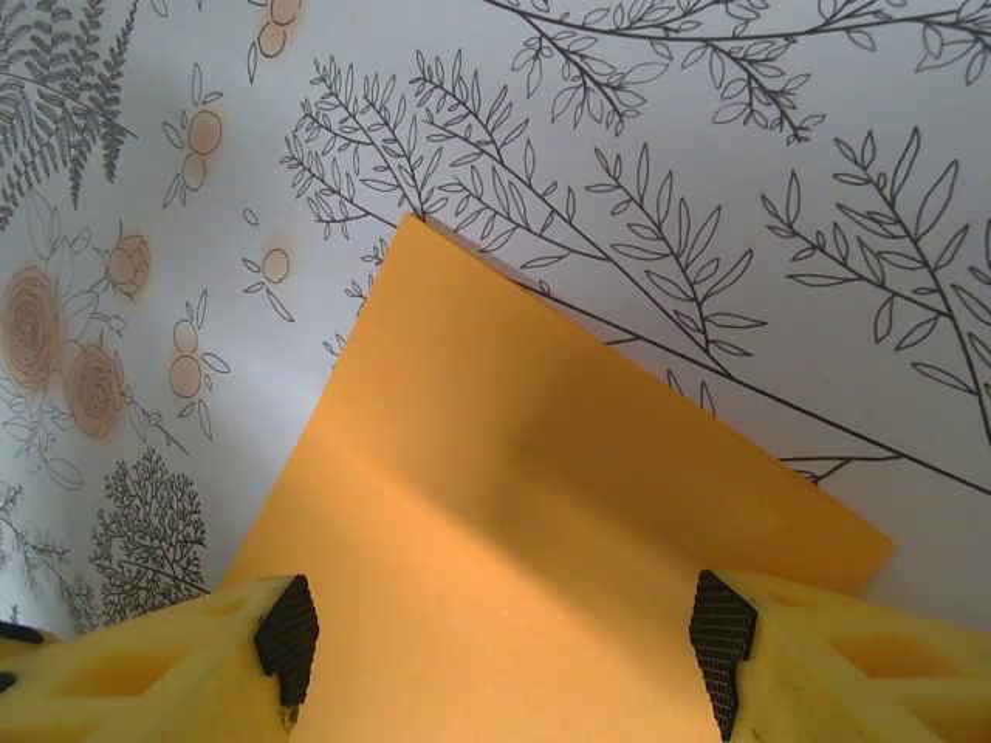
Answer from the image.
how far is the yellow block seen at (500,506) in front of gripper along the direction its pointing
Tell me briefly.
Estimated 0.020 m.
left/right distance from the fingertips to the yellow block seen at (500,506)
Tell me briefly.
Roughly 0.001 m to the left for the yellow block seen at (500,506).
How far should the fingers shift up or down, in the wrist frame, to be in line with the yellow block seen at (500,506)? Tell me briefly.
Around 0.002 m up, I think.
